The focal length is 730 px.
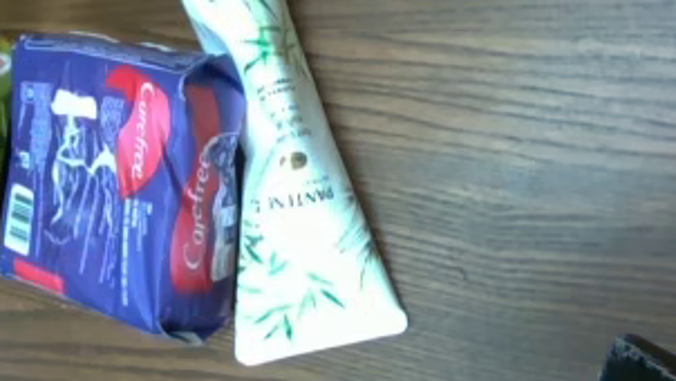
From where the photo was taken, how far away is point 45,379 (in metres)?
0.411

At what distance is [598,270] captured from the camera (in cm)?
31.7

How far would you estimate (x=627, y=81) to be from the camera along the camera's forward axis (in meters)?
0.312

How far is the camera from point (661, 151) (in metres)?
0.309

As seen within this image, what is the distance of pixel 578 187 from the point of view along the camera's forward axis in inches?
12.55

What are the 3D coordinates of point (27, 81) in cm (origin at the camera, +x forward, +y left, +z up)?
(34.0, 15.3, 5.3)

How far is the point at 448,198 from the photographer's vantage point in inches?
13.24

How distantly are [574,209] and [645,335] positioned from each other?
0.055 meters

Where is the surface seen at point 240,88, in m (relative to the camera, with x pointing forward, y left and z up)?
(0.331, 0.046, 0.047)

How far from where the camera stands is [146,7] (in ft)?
1.267

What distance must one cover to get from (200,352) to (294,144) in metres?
0.134

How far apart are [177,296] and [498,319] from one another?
138 millimetres

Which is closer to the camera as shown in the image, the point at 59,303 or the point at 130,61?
the point at 130,61

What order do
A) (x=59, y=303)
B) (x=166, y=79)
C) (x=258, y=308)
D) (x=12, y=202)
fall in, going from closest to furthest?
(x=166, y=79) < (x=258, y=308) < (x=12, y=202) < (x=59, y=303)

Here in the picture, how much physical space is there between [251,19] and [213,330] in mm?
146

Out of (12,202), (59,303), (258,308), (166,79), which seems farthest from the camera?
(59,303)

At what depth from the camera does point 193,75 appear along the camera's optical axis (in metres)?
0.302

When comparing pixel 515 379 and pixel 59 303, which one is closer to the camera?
pixel 515 379

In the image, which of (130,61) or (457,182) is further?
(457,182)

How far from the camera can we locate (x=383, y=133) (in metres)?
0.345

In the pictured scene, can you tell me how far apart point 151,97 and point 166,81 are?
0.010m

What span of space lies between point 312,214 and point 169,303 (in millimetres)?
73

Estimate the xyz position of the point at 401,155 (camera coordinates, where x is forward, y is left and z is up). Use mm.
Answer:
(343, -28, 17)
